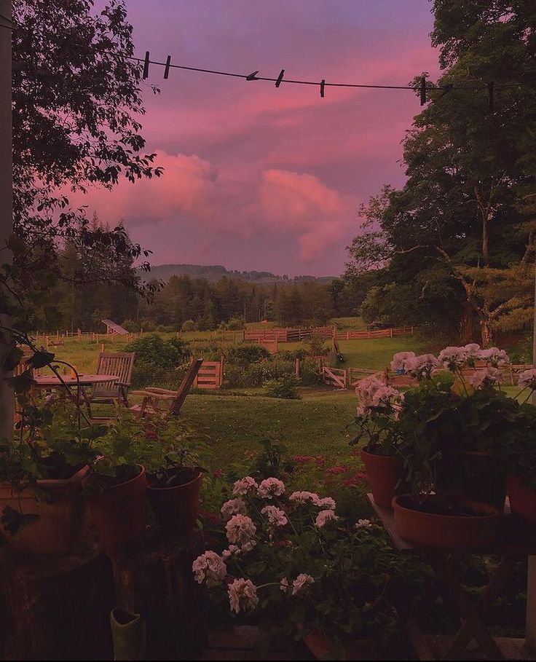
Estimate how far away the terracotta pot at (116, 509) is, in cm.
131.6
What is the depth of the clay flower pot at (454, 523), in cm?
109.9
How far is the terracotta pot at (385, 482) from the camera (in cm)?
143.3
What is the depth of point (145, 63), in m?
2.644
